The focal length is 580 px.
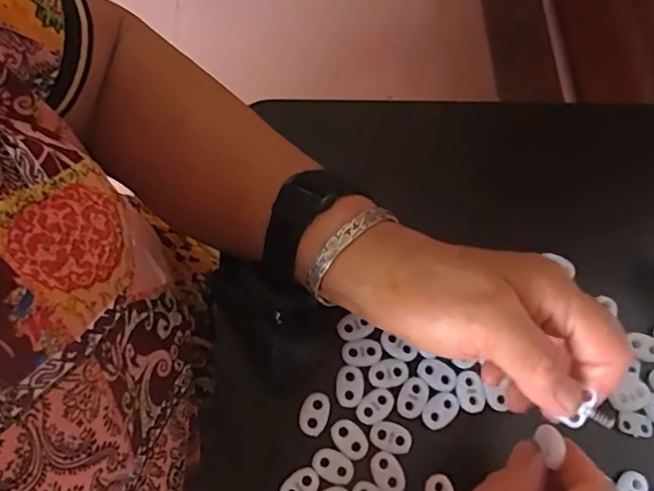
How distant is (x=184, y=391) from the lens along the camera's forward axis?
1.065 feet

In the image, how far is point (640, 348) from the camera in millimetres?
338

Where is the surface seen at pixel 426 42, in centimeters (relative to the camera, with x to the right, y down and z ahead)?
(24.8, -50.5, 143.5)

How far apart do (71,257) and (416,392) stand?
194 millimetres

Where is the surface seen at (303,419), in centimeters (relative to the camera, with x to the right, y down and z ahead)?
(-1.3, 9.6, 31.7)

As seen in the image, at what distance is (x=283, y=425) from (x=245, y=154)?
178 millimetres

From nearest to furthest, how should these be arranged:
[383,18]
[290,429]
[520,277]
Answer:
1. [520,277]
2. [290,429]
3. [383,18]

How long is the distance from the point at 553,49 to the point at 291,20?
2.119ft

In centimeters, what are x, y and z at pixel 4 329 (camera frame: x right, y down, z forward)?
(-12.1, 3.1, 21.6)

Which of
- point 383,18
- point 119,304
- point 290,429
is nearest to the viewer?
point 119,304

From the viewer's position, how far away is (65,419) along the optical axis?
0.748 ft

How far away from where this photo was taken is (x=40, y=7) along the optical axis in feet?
0.907

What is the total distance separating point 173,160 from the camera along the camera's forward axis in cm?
33.6

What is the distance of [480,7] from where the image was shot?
1.435 m

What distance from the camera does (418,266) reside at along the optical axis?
241mm

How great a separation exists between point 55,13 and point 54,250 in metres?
0.125

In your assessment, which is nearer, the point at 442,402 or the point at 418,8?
the point at 442,402

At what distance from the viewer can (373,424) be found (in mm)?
318

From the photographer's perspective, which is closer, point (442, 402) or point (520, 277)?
point (520, 277)

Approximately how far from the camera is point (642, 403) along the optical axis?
323 millimetres

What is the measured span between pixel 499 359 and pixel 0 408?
0.187 meters

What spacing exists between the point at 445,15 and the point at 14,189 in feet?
4.532
